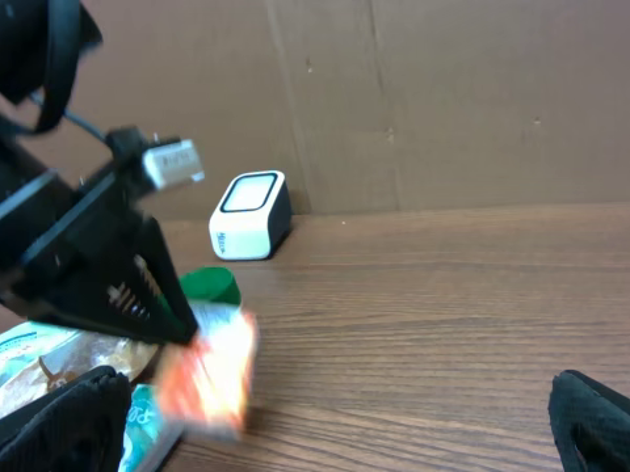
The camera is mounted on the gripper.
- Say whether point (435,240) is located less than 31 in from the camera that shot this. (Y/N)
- Y
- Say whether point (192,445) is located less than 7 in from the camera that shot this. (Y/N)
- N
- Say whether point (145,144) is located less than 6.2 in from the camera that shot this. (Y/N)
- N
